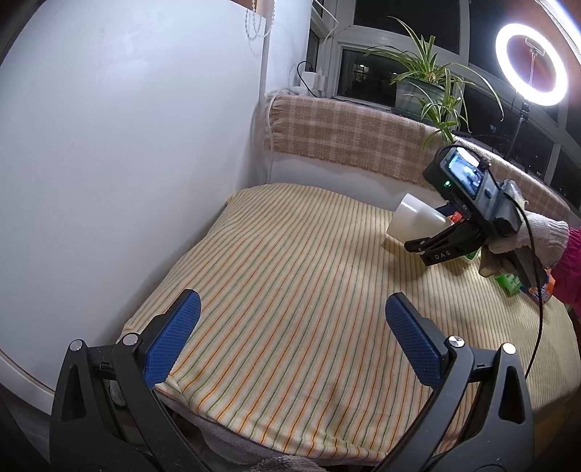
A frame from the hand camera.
Check whether the distance from the camera to the potted plant seen at (425, 84) exceeds 10 inches. Reply YES or NO. YES
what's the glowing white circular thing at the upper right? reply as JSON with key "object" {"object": "ring light"}
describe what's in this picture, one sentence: A gripper's two dark fingers with blue pads reach over a striped cloth surface by a window, while a person on the right holds another handheld device near a white object.
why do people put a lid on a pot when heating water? It traps heat so the water boils faster.
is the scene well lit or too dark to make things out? well lit
whats closer to the camera the plaid-covered ledge seen at (345, 131) or the spot seen at (127, 145) the spot seen at (127, 145)
